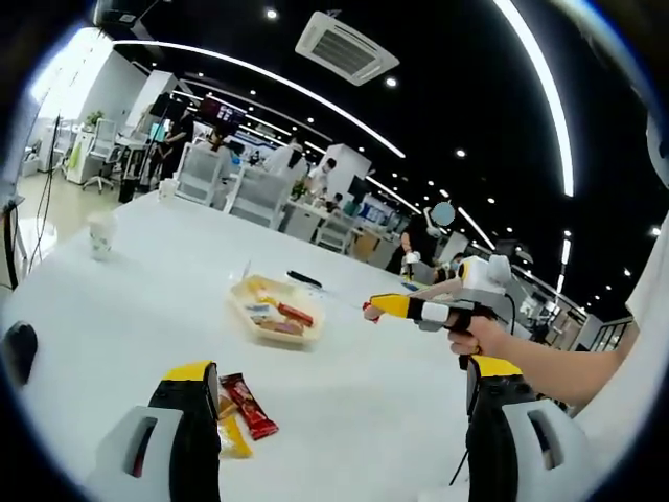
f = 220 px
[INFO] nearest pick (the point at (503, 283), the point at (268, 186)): the point at (503, 283)
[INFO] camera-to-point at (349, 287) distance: 852 millimetres
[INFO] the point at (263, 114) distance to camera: 4954 millimetres
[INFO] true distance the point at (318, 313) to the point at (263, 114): 6408 millimetres
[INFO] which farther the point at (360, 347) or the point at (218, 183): the point at (218, 183)
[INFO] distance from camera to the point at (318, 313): 500 millimetres
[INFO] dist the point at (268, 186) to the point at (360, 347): 1622 millimetres
